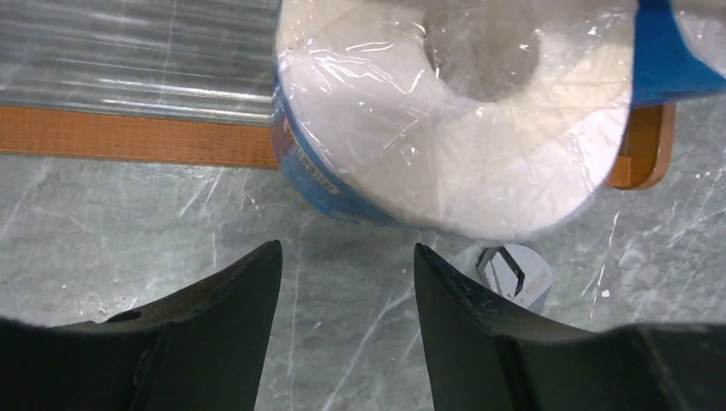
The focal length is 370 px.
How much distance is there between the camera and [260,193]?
208 millimetres

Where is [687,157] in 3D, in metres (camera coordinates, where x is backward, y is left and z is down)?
(-0.285, -0.253, -0.039)

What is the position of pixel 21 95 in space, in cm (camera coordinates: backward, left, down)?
(-17.5, 16.3, -5.4)

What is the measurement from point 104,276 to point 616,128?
23.6 centimetres

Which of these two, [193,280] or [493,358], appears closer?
[493,358]

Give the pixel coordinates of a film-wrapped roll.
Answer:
[454, 111]

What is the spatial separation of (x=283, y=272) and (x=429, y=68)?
0.156 metres

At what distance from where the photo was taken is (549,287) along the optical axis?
0.243 metres

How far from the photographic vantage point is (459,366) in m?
0.081

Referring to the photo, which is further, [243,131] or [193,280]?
[193,280]

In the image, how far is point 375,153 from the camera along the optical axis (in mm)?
91

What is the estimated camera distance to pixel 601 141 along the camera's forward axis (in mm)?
107

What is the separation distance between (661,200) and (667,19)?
0.699 ft

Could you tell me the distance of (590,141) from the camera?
10.6cm

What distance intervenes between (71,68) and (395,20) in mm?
176

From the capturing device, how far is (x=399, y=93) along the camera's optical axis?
91mm

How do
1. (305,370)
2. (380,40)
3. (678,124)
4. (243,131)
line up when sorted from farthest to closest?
(678,124), (305,370), (243,131), (380,40)

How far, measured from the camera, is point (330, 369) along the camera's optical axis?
8.98 inches
